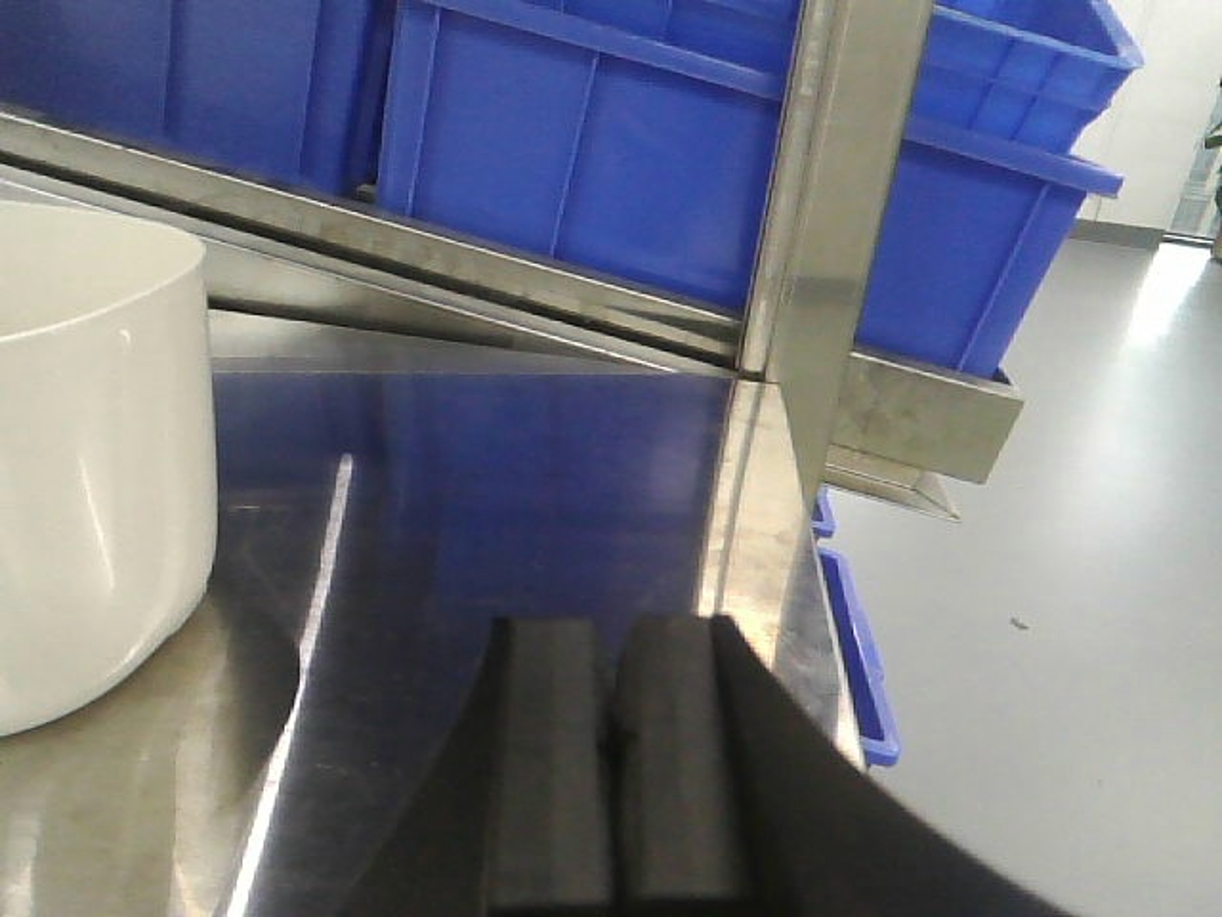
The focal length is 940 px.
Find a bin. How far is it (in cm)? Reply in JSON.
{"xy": [86, 459], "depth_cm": 23.1}
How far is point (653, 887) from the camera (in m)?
0.073
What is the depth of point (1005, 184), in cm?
56.4
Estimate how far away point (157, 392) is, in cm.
24.4
